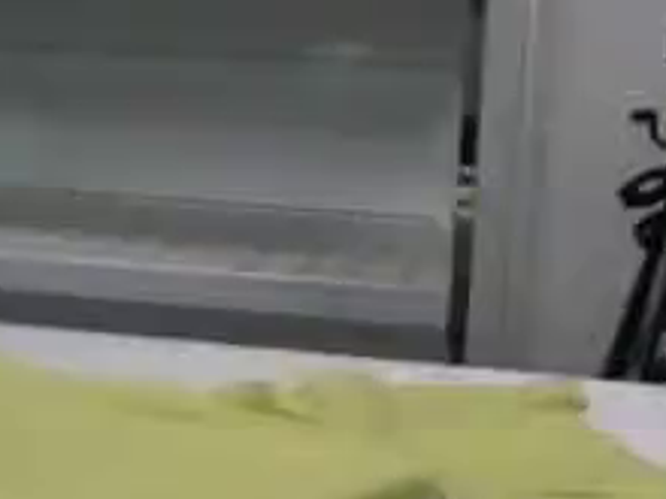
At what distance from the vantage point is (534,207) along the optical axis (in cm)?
144.2

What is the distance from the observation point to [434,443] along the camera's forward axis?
1.491 feet

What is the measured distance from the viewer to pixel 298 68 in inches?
54.42

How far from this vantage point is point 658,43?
1.41m

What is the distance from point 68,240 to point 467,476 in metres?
0.87

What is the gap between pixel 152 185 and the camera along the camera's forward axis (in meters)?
1.46

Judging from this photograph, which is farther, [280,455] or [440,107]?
[440,107]

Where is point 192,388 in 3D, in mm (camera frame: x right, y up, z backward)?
(-70, -71, -516)

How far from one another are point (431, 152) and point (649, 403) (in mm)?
868

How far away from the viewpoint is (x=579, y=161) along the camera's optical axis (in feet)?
4.72

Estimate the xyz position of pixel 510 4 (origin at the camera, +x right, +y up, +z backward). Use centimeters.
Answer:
(23.7, 32.3, -133.9)

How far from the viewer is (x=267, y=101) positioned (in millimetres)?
1399

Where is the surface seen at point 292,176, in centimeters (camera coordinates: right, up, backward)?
(-5.3, 9.8, -140.8)

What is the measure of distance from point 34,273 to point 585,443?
2.595ft

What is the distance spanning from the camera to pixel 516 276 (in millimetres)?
1450

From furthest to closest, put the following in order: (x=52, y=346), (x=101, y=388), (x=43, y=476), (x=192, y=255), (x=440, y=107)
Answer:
(x=440, y=107)
(x=192, y=255)
(x=52, y=346)
(x=101, y=388)
(x=43, y=476)

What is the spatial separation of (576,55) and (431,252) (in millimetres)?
438

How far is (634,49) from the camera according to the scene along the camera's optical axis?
4.631 feet

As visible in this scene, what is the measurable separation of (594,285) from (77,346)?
1.01 m

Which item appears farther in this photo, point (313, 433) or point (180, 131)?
point (180, 131)

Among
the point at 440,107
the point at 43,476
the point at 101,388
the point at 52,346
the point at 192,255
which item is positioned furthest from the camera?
the point at 440,107

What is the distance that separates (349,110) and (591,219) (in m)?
0.39
